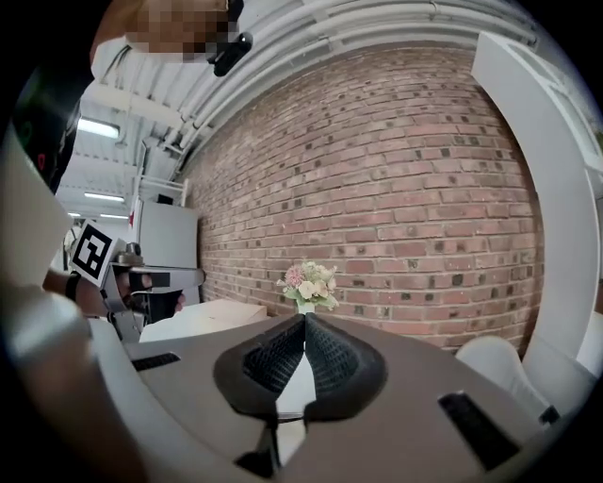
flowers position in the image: [308, 282]
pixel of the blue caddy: not in the image
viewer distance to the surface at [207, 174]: 51.1 in
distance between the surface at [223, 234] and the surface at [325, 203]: 33.1 in
